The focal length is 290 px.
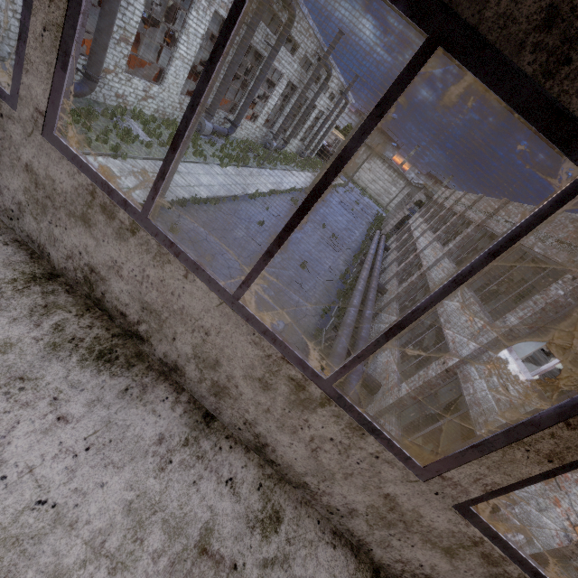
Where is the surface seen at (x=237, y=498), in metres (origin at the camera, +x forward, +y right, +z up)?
(1.77, -0.31, -1.28)

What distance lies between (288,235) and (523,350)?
827 cm

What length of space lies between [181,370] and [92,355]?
544mm

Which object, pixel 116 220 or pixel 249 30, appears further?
pixel 249 30

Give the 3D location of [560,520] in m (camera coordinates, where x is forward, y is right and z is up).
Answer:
(3.69, 3.46, -2.96)

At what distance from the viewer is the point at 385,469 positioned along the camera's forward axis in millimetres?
1706

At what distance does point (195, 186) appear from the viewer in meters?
15.5

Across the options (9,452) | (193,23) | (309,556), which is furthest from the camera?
(193,23)

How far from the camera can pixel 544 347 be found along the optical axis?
19.2 m

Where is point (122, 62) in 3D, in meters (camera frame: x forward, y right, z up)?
(14.98, -8.64, 11.73)

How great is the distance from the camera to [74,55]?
1.49 metres

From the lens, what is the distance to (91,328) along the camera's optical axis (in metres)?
1.94

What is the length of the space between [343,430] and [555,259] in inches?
368

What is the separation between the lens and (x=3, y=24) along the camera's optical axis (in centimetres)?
1066

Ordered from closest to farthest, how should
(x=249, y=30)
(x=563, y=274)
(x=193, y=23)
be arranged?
1. (x=563, y=274)
2. (x=193, y=23)
3. (x=249, y=30)

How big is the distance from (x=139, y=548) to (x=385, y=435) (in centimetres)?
134

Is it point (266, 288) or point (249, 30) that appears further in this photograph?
point (249, 30)

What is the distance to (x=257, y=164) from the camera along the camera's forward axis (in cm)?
2602

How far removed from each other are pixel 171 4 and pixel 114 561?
48672 mm

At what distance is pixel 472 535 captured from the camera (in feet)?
5.45

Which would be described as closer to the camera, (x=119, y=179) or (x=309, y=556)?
(x=309, y=556)

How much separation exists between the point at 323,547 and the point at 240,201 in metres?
17.8

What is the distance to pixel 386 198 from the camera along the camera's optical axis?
69.5 metres
